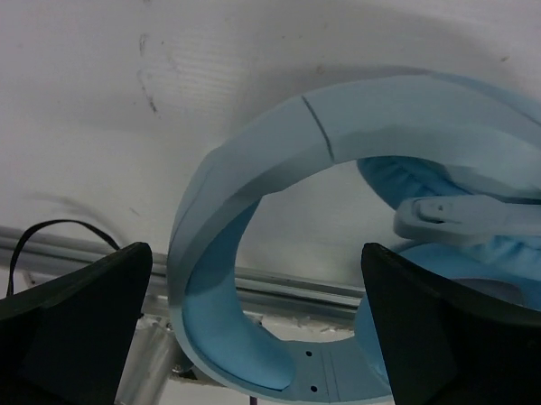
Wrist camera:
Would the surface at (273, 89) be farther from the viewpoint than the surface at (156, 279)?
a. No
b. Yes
a. No
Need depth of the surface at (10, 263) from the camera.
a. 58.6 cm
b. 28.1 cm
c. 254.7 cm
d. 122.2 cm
b. 28.1 cm
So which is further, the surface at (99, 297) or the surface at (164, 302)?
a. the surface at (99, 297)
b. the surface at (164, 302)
b. the surface at (164, 302)
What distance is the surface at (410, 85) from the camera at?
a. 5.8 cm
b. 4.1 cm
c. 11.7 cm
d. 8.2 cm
c. 11.7 cm
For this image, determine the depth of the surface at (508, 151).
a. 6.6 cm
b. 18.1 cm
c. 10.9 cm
c. 10.9 cm
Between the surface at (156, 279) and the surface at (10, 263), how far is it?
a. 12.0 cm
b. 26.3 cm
a. 12.0 cm
